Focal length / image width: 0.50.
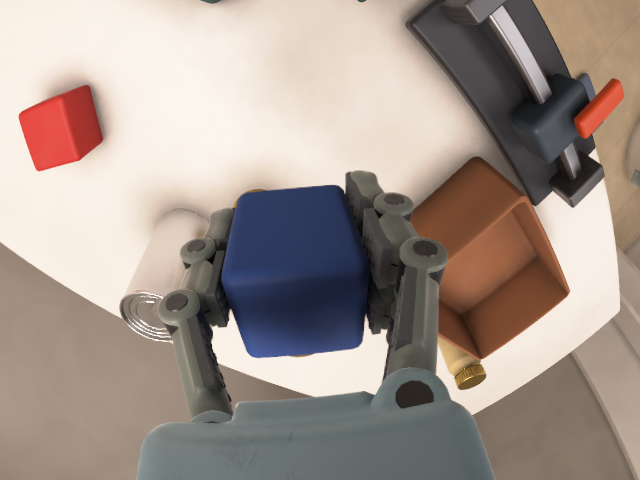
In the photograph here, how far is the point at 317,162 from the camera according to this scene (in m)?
0.294

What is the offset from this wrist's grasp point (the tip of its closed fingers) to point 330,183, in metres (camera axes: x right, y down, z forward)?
(0.022, -0.049, 0.163)

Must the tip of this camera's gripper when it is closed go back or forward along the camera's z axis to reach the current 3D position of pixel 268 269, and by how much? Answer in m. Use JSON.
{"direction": "back", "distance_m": 0.044}

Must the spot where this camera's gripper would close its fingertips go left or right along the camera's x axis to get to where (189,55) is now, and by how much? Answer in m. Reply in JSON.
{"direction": "left", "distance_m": 0.096}

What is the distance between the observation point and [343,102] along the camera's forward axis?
261mm

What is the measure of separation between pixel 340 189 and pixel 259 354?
3.11 inches

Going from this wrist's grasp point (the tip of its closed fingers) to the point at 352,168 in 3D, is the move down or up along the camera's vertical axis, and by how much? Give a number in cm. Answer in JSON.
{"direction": "up", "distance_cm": 6.3}

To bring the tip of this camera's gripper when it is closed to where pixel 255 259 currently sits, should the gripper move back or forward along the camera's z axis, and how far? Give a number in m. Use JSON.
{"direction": "back", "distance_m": 0.041}

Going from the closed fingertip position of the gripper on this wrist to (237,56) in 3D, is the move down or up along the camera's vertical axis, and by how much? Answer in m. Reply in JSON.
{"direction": "up", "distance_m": 0.144}

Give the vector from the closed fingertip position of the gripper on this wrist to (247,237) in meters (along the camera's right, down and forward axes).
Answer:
(-0.014, 0.005, -0.031)

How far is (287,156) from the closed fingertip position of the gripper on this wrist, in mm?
159

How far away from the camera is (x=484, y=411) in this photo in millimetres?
2305

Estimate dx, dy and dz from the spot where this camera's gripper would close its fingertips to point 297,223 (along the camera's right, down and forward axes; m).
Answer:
(0.004, -0.001, -0.025)

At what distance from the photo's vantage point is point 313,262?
10.2 cm

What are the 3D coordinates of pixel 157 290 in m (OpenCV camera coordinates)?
(-0.121, 0.038, 0.217)

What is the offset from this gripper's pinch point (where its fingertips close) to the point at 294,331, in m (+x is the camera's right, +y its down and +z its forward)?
(0.002, 0.040, -0.029)

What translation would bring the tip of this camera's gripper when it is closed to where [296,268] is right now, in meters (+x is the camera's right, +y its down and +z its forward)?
(0.005, 0.015, -0.044)

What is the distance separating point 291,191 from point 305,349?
68mm

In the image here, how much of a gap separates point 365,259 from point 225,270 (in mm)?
46

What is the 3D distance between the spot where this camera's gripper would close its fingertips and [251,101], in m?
0.162
